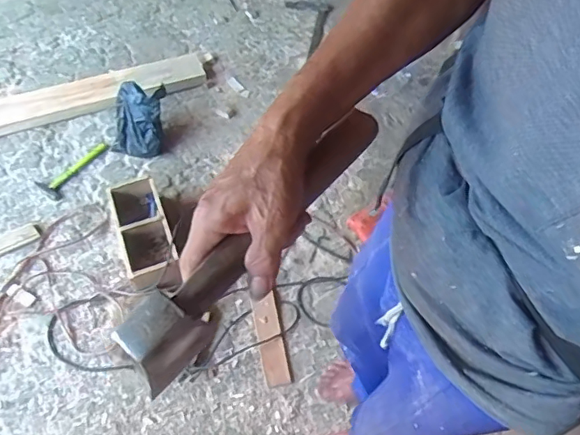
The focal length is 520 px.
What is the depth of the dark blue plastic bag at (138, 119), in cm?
156.7
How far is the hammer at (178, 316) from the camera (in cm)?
41.3
